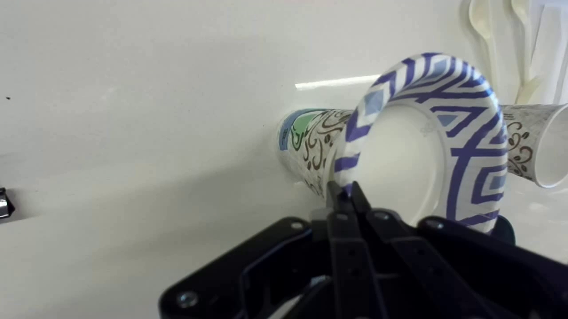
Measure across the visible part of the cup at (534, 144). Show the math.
Real size ~ 7.8 cm
Opposite edges: (534, 105), (535, 182)
Size in pixels = sqrt((535 - 534)**2 + (182 - 105)**2) = 77 px
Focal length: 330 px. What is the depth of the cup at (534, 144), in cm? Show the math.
Depth = focal length * real size / size in pixels = 330 * 7.8 / 77 = 33.4 cm
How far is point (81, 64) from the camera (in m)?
0.226
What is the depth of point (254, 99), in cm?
28.8
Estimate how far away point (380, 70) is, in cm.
33.7
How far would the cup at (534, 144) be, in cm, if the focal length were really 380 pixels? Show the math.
Depth = focal length * real size / size in pixels = 380 * 7.8 / 77 = 38.5 cm
